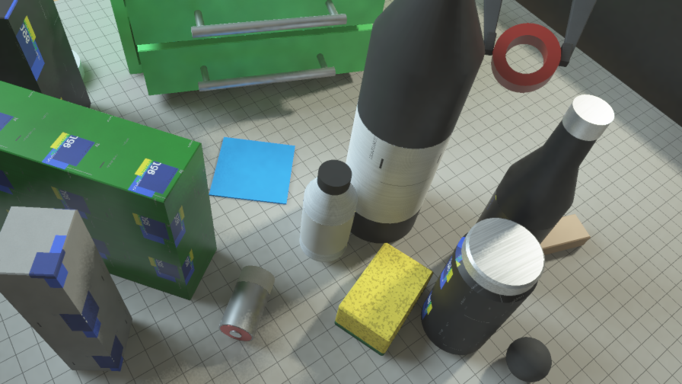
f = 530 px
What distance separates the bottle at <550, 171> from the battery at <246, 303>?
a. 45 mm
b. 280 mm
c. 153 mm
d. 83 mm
b. 280 mm
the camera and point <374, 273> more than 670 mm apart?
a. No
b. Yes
a. No
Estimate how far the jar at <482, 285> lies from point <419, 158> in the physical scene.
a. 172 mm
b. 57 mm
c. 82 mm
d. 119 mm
d. 119 mm
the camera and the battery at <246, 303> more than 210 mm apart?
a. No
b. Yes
b. Yes
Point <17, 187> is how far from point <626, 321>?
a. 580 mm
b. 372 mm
a. 580 mm
